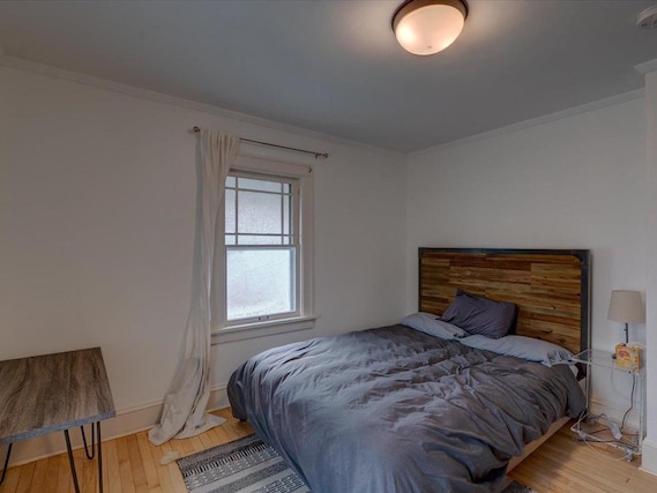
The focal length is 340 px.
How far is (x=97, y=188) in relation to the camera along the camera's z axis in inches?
94.7

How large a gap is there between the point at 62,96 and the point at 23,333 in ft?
5.09

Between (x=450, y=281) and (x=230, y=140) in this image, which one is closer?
(x=230, y=140)

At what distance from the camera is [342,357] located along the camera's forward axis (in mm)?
2524

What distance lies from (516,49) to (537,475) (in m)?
2.50

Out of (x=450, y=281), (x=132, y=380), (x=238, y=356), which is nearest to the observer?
(x=132, y=380)

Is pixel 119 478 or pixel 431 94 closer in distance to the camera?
pixel 119 478

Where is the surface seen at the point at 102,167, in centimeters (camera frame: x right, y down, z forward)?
(-159, -55, 242)

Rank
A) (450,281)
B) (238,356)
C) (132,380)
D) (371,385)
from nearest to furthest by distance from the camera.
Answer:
(371,385) < (132,380) < (238,356) < (450,281)

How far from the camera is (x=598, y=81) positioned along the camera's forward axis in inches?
92.2

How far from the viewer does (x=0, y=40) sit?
1.95 meters

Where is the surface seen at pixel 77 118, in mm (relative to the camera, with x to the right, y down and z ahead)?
(-1693, -867, 2337)

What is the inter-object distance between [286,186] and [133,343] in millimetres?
1839

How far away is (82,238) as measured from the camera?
2.36m

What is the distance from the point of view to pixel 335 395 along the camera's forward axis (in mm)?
1884

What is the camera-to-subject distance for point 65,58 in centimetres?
212

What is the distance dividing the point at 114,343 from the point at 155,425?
27.2 inches

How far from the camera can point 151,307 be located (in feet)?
8.53

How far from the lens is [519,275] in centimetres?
312

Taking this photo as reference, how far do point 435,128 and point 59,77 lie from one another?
301cm

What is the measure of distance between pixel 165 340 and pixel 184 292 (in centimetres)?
38

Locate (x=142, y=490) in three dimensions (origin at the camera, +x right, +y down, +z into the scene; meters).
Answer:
(-1.04, 1.36, 1.93)

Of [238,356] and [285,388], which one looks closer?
[285,388]
